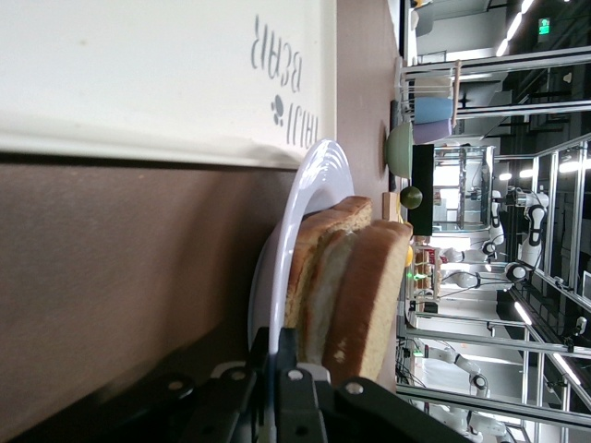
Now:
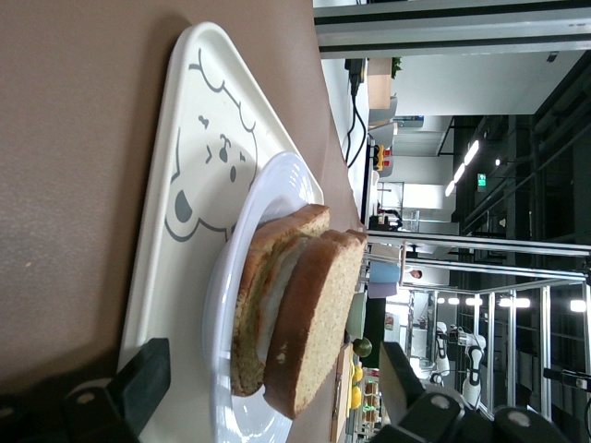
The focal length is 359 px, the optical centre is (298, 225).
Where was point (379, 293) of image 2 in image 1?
[428, 135]
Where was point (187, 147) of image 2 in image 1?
out of view
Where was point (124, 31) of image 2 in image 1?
out of view
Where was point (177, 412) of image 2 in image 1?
out of view
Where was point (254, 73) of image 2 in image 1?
out of view
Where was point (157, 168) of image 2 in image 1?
out of view
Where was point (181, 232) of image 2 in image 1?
out of view
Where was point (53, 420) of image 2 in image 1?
on the gripper
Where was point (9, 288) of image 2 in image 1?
out of view
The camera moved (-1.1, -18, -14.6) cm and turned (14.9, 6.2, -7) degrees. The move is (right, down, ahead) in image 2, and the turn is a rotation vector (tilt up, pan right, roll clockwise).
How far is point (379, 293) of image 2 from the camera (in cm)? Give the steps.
Same point in image 1: (428, 135)
Lens distortion: small
Corrected for the turn = (428, 135) rotated by (-14.9, -6.2, 7) degrees = (387, 245)
Disparity in y = 245 − 293 = -48 px
Pixels from centre = 245 − 225 = 20 px
Depth = (focal length × move down − pixels from centre × move ahead) / disparity = (359 × (-18) − 20 × (-14.6)) / (-48) = (-6462 − (-292)) / (-48) = -6170 / (-48) = 128.5 cm
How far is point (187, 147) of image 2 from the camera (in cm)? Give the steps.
Same point in image 1: out of view, so can't triangulate
Depth by eye ≈ 18.2 cm
